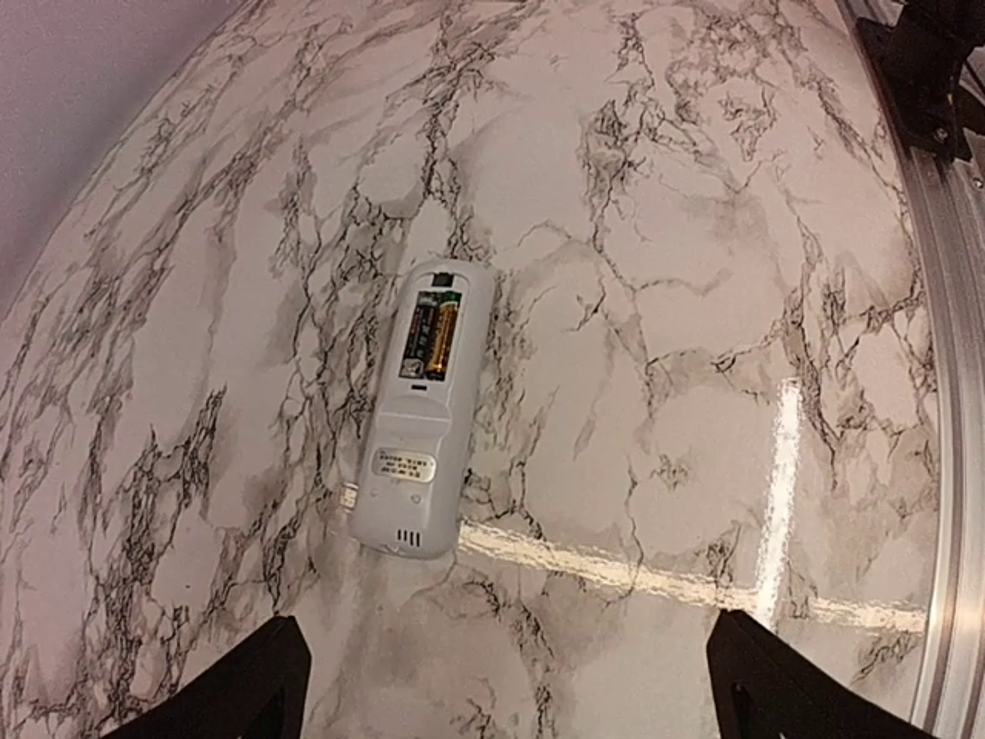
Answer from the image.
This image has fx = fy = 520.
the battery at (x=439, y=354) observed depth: 0.231 meters
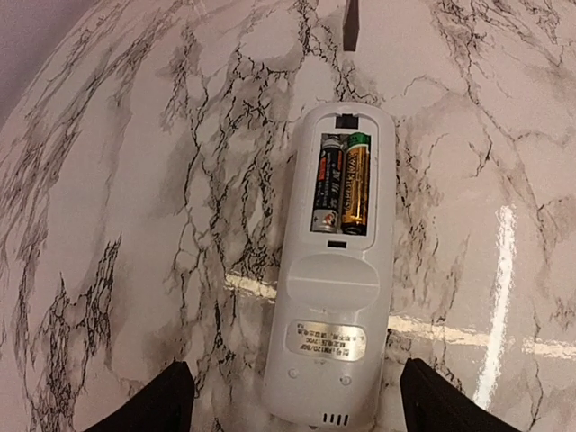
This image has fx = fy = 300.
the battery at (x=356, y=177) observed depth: 0.119 meters
